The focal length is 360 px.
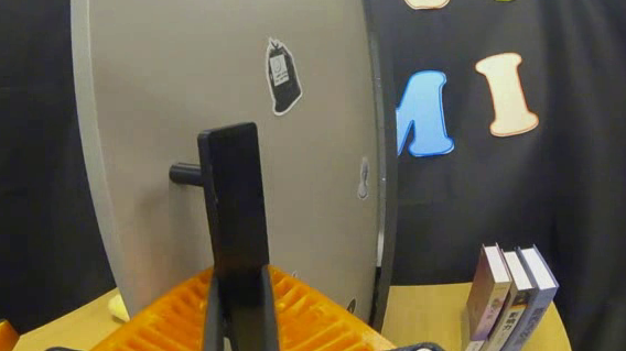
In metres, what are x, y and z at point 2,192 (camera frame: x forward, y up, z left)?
(0.904, -0.138, 1.093)

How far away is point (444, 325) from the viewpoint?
28.73 inches

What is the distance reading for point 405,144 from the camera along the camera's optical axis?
111.9 centimetres

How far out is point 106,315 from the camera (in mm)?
787

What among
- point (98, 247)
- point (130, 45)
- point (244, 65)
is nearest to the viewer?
point (130, 45)

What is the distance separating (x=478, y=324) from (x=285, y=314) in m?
0.636

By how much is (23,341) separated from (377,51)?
107.1cm

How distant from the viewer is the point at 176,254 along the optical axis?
14.8 cm

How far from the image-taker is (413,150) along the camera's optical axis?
1113mm

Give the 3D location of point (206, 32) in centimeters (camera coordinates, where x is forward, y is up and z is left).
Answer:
(15.5, 8.1, 5.2)

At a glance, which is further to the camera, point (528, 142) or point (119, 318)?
point (528, 142)

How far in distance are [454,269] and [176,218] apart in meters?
1.157

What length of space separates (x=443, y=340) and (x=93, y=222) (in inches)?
52.92

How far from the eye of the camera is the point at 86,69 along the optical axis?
9.9 cm

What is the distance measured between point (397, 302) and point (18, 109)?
4.842 ft

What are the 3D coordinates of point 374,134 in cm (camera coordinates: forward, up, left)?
(42.6, 5.4, -7.6)

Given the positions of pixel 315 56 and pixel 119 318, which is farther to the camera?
pixel 119 318

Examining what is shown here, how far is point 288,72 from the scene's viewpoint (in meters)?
0.235

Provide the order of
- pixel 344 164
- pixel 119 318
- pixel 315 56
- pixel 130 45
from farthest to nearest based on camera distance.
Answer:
pixel 119 318, pixel 344 164, pixel 315 56, pixel 130 45

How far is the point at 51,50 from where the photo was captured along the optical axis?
3.511 ft

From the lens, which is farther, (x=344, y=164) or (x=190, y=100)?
(x=344, y=164)

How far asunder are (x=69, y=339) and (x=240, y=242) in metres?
0.896

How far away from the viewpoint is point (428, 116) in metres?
1.091
